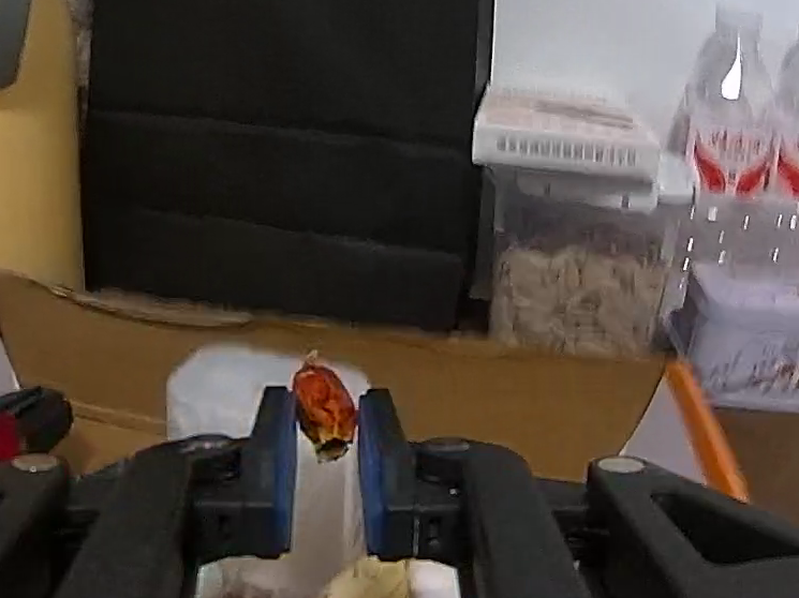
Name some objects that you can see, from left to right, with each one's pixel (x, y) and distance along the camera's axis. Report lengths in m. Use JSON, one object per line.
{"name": "clear plastic container", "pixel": [582, 265], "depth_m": 0.425}
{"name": "clear plastic water bottle", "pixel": [723, 129], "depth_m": 0.461}

